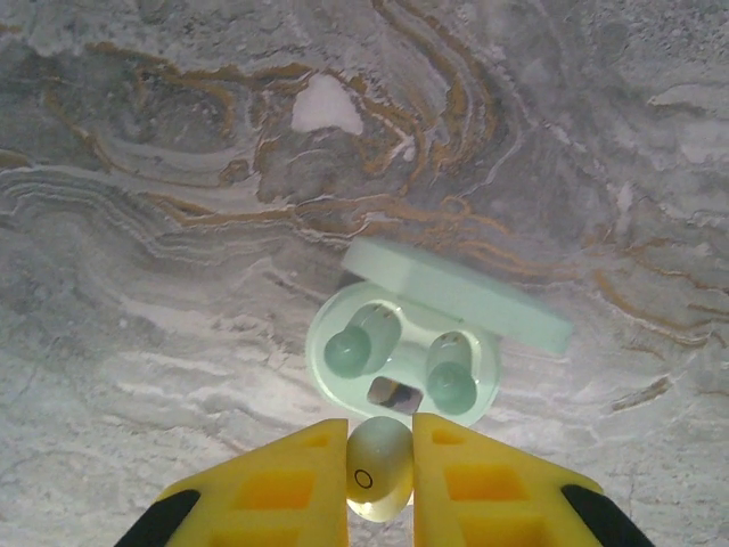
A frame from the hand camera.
- Estimate the distance that separates the surface at 182,94 and the marble table at pixel 137,285. Roughly is fine. Say it as you would aloud.
- fifty-eight millimetres
- From the camera, how far is the mint charging case at pixel 404,365? Roughly is fine. Say it as you would aloud.
- one hundred forty-five millimetres
- Is the marble table at pixel 137,285 set back farther from the camera than the surface at 365,465?
- yes
- Checking: how far is the surface at 90,282 from my camera right now? Roughly is fine. Say it as you would aloud.
- one hundred thirty-two millimetres
- the depth at the surface at 182,94? Roughly is fine. Say it as you would aloud.
- one hundred thirty millimetres
- For this image, determine the depth of the surface at 338,132. Roughly is fine. Say it as you would aloud.
- one hundred thirty-seven millimetres
- Could you estimate how far the surface at 550,114 is from the camera? Roughly is fine. Say it as you would aloud.
- one hundred forty-six millimetres
- How far away from the viewer does the surface at 521,220 sit? Roughly is fine. Say it as you would aloud.
- one hundred forty-eight millimetres
